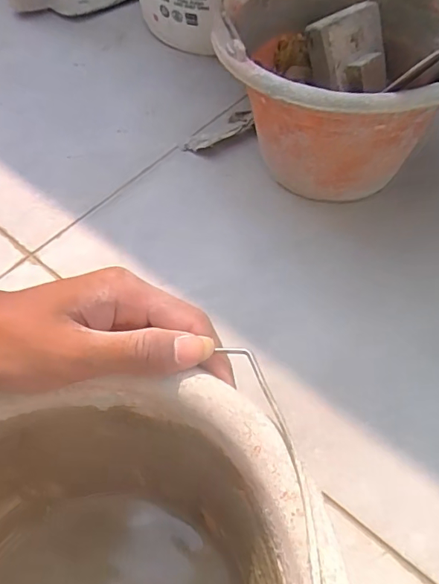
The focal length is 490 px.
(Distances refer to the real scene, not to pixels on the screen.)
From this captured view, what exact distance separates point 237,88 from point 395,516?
20.78 inches

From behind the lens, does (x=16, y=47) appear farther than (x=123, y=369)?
Yes

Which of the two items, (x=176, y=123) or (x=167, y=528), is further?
(x=176, y=123)

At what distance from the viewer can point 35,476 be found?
0.966ft

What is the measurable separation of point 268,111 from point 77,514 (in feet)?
1.19

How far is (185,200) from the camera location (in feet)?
1.81

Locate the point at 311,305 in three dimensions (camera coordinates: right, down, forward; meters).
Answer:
(0.087, 0.013, 0.464)

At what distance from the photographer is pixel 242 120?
613 millimetres

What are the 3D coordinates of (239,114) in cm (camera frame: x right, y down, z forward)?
(2.6, -22.6, 61.8)

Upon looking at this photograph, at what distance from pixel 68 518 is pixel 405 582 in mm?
227

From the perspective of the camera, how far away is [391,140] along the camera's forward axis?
438 mm

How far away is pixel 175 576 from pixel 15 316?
18.7 centimetres

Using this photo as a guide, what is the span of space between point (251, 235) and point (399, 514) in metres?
0.29

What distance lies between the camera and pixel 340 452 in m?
0.38

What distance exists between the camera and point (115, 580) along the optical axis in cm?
30.2

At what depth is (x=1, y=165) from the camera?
0.58 meters

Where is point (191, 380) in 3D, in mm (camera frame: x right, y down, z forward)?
(-14, 44, 247)

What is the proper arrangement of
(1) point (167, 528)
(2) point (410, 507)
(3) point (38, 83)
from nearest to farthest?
(1) point (167, 528), (2) point (410, 507), (3) point (38, 83)

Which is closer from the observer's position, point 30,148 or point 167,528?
point 167,528

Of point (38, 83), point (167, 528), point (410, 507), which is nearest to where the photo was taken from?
point (167, 528)

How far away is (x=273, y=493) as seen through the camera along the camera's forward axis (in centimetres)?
22.1

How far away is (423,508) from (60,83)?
0.64 metres

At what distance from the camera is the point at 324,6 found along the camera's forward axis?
1.708ft
